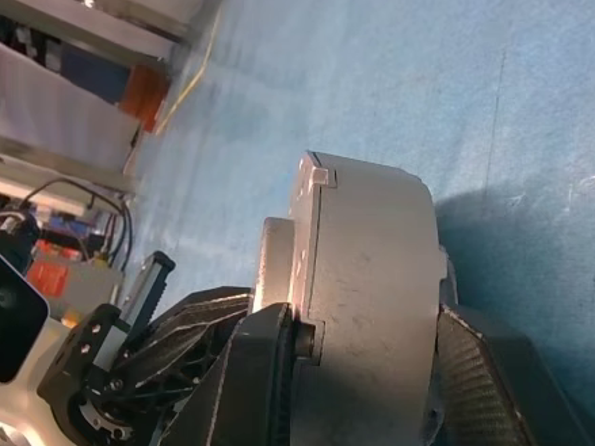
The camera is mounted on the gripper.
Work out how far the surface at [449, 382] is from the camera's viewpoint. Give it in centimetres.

8.5 centimetres

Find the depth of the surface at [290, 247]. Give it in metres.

0.115 metres

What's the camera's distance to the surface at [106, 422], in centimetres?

19.0 centimetres

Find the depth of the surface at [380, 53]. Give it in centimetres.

23.2 centimetres

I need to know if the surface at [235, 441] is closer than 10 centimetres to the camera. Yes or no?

yes

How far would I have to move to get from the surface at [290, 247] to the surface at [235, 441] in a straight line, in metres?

0.056 metres

